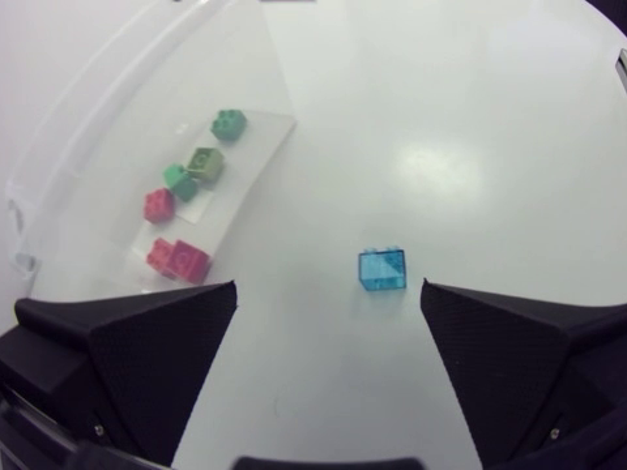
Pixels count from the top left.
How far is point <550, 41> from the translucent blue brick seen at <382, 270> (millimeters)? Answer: 434
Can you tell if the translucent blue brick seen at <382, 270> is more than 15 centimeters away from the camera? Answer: yes
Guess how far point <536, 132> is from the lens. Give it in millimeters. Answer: 221
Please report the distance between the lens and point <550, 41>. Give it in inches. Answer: 10.1
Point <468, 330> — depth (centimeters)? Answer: 7.2
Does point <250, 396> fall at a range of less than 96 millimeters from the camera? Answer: no
